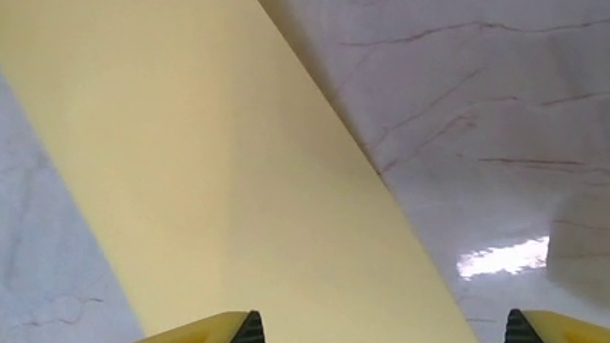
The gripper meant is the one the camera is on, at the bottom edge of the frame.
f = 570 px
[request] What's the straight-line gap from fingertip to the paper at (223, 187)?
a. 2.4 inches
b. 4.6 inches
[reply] a.
